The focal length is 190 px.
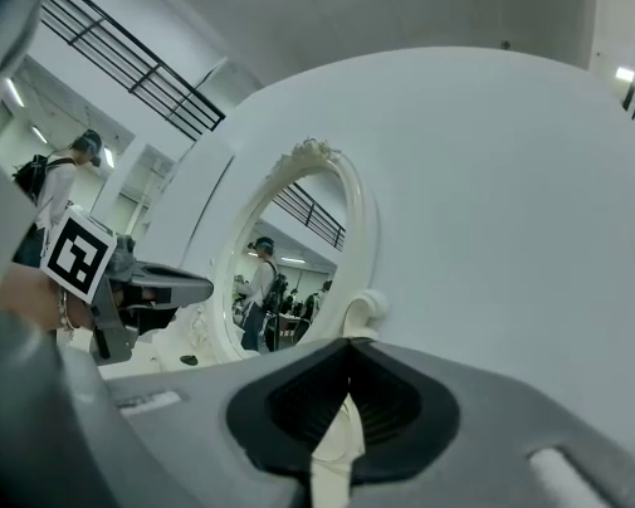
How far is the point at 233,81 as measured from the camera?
3245mm

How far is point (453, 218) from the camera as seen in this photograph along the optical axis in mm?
287

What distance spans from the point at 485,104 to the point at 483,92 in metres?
0.078

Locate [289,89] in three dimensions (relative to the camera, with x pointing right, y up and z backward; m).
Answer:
(-0.270, 1.302, -1.235)

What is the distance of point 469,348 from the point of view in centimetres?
21.7

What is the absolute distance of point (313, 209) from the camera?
0.540 m

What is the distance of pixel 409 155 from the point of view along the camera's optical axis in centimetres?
38.3

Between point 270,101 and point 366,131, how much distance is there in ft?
4.645

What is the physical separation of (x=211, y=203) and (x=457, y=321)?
127.4cm

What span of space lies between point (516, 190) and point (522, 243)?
4.28 inches

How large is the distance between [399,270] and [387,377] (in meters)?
0.282

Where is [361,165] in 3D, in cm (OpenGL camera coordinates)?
(11.1, 23.3, -45.7)

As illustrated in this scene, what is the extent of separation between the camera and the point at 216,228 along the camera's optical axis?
886 millimetres

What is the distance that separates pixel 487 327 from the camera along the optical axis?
209 mm

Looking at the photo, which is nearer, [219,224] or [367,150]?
[367,150]

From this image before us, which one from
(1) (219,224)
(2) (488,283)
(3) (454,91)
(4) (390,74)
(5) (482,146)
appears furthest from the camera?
(1) (219,224)

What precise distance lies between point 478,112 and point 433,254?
0.418 metres

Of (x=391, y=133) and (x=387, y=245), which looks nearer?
(x=387, y=245)

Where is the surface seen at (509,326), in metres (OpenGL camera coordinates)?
(0.279, -0.115, -0.188)

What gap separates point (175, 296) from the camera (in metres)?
0.195

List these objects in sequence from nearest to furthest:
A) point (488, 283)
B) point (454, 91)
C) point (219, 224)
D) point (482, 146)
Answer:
point (488, 283), point (482, 146), point (454, 91), point (219, 224)

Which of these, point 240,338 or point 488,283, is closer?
point 488,283

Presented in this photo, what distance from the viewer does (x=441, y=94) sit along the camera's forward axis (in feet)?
1.262
